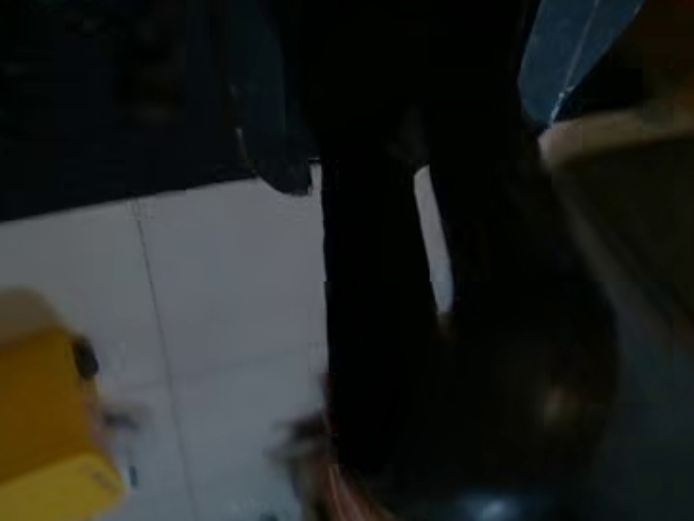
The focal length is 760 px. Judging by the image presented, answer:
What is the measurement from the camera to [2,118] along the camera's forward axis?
92.7 centimetres

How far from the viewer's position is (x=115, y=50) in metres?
0.937

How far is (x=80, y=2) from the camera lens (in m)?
0.880

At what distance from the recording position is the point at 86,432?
1.176 metres

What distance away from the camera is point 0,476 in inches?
44.30
